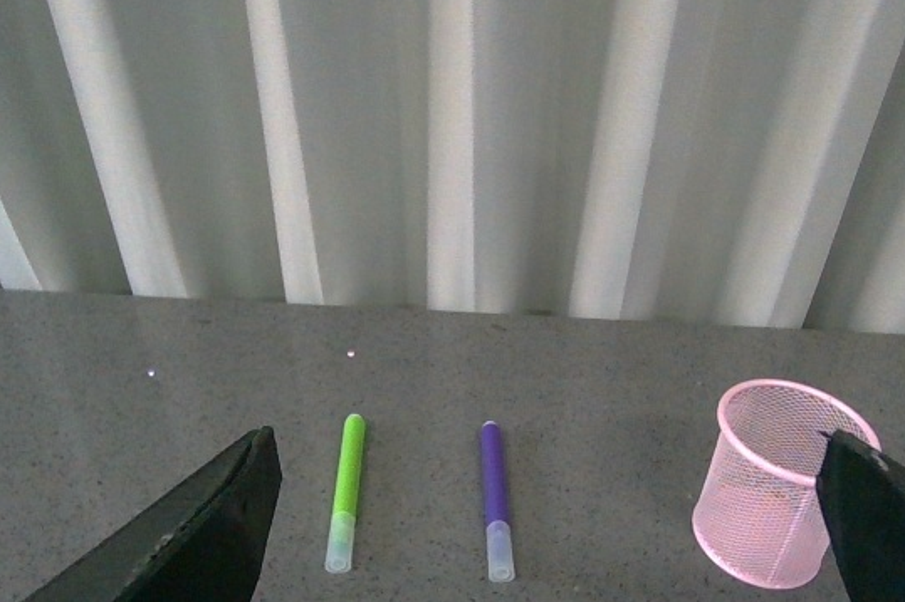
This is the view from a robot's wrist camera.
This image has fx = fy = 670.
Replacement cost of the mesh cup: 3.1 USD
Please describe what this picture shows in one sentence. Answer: The picture shows a green marker, a purple marker and a pink mesh cup on a dark grey speckled surface in front of a pale pleated curtain, with dark gripper fingers visible at the lower edges.
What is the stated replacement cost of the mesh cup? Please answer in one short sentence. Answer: The stated replacement cost of the mesh cup is 3.1 USD.
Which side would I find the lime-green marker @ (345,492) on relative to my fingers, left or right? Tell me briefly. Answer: The answer is left.
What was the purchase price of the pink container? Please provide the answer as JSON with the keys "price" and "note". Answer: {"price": null, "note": "The purchase price cannot be determined from the photo."}
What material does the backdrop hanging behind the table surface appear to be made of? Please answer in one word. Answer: Fabric
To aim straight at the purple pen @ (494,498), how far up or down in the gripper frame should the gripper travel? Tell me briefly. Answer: Nudge it 0.262 metres down.
